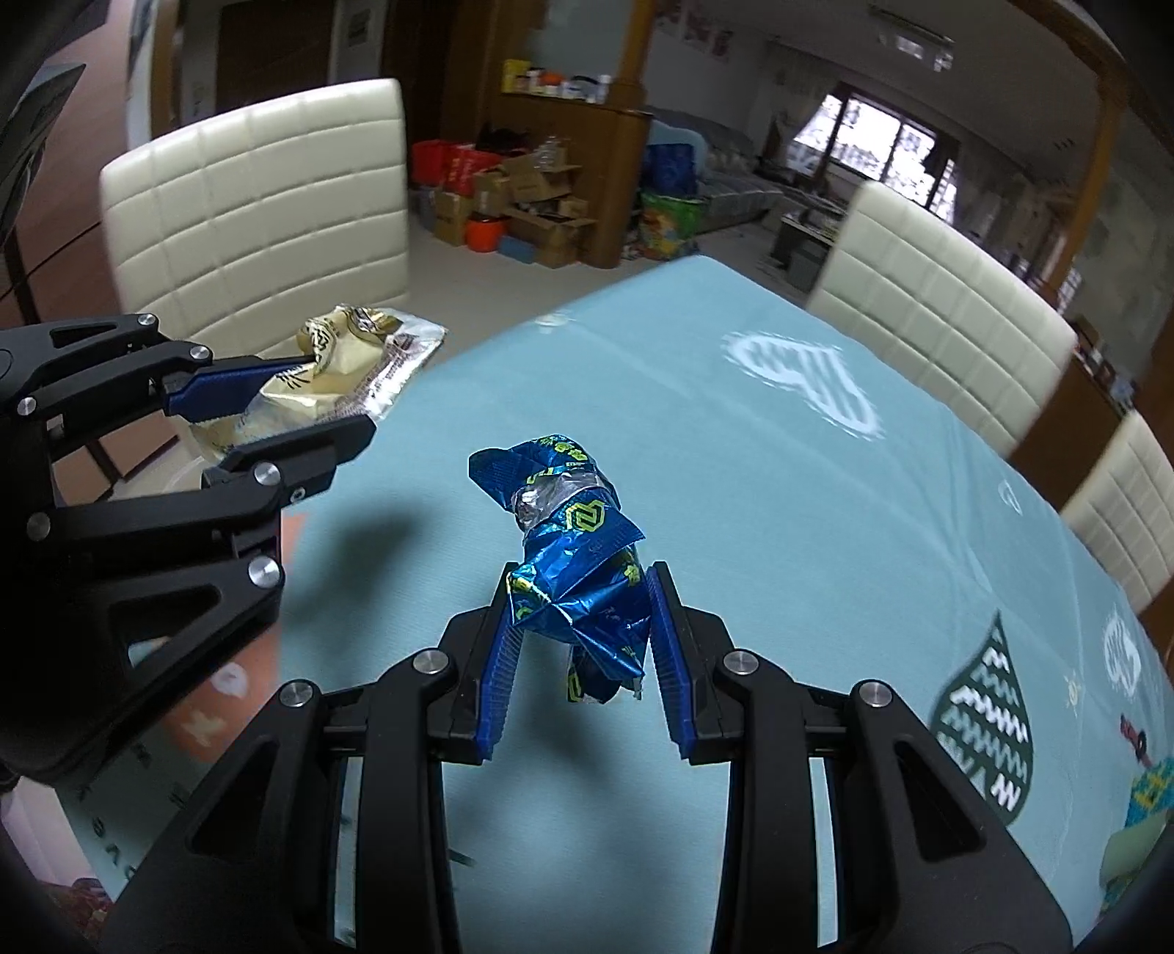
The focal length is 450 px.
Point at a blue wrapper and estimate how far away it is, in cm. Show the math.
Position in the image: (577, 591)
Endpoints: (508, 586), (634, 549)
Size in the image = √((634 - 508)² + (586 - 549)²) = 131 px
Real size ≈ 3.1 cm
Distance = focal length × real size / size in the image = 450 × 3.1 / 131 = 10.6 cm
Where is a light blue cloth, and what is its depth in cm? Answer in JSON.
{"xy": [858, 541], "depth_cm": 25.7}
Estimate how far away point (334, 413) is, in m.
0.123
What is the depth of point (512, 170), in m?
1.834
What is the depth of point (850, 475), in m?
0.298
